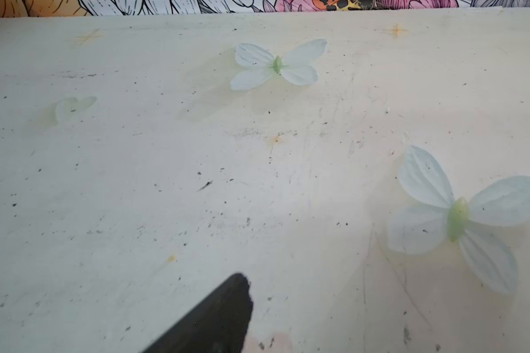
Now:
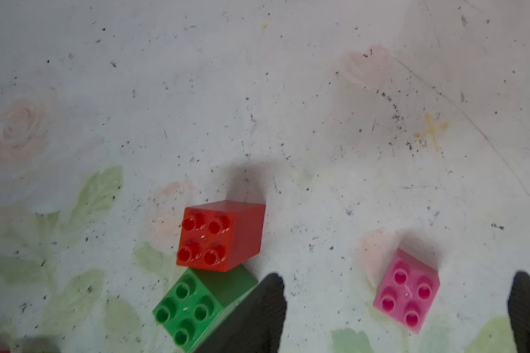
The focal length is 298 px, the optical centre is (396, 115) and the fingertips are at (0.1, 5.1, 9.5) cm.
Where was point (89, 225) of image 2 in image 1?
out of view
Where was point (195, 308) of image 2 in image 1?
out of view
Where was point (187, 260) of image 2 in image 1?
out of view
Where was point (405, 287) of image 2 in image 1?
out of view
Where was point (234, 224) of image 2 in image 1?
out of view
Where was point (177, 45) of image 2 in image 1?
[63, 250]
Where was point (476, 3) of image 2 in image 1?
[427, 313]
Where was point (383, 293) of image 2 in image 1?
out of view
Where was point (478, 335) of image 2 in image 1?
out of view
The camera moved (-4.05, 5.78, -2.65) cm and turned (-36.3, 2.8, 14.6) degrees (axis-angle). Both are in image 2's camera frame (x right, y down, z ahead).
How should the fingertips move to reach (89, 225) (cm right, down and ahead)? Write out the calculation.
Same point in image 1: out of view, so can't triangulate
Depth ~ 22.4 cm
Right of the camera ~ -23.2 cm
Down from the camera ~ 7.7 cm
From the fingertips = (right, down, depth) - fingertips = (-23.2, 7.7, 22.4) - (0.1, 5.1, 9.5) = (-23.3, 2.6, 12.9) cm
Between the fingers? no
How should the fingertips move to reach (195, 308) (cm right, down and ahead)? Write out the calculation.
Same point in image 1: out of view, so can't triangulate
Depth ~ 17.5 cm
Right of the camera ~ -11.8 cm
Down from the camera ~ 10.6 cm
From the fingertips = (right, down, depth) - fingertips = (-11.8, 10.6, 17.5) - (0.1, 5.1, 9.5) = (-11.9, 5.5, 8.0) cm
Between the fingers? no
